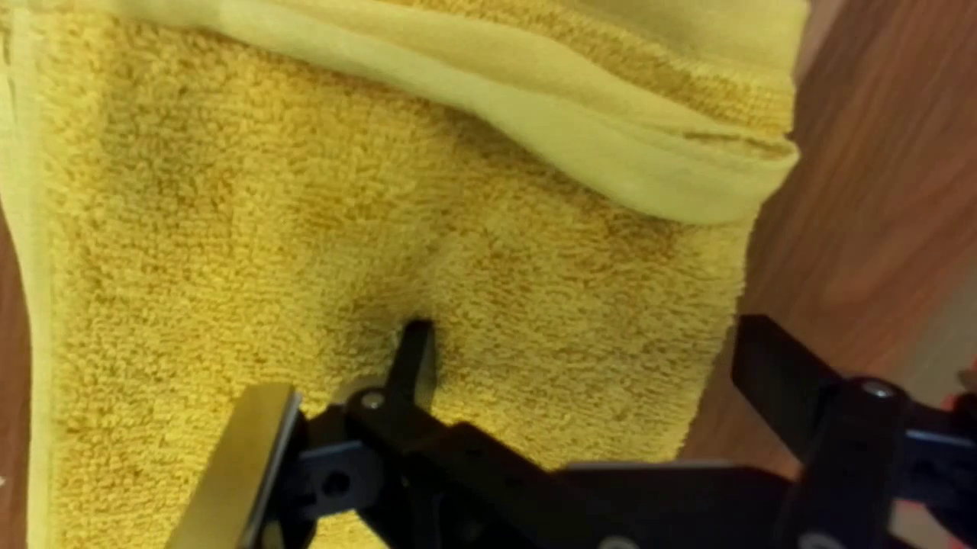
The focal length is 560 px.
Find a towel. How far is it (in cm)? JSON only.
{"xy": [230, 229], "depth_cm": 14.1}
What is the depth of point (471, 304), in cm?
15.4
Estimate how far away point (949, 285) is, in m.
0.186
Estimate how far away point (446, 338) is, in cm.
15.7
